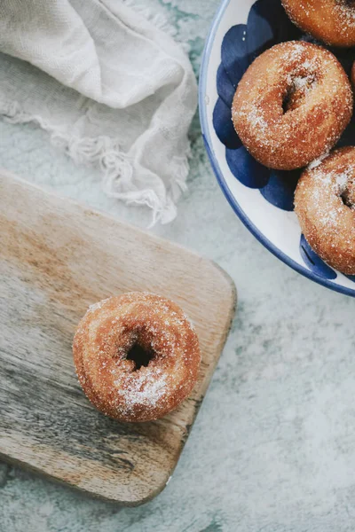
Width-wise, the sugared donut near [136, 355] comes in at 79 millimeters.
